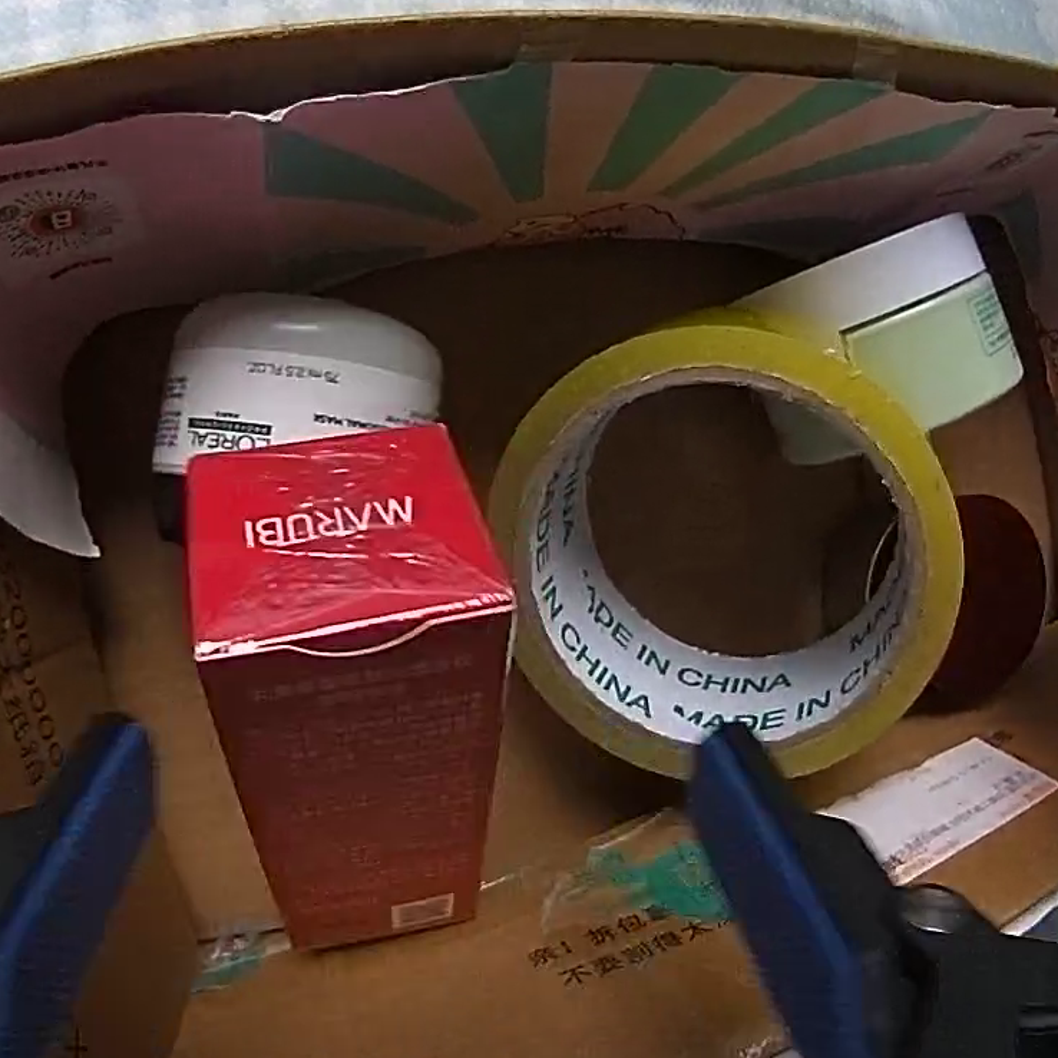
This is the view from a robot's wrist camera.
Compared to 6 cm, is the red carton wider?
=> no
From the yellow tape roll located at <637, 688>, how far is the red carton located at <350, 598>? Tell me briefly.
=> Around 9.9 cm.
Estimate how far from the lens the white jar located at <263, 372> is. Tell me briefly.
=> About 15.2 cm from the camera.
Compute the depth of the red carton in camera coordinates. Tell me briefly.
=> It's about 11.1 cm away.
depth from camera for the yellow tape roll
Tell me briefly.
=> 18.7 cm from the camera.
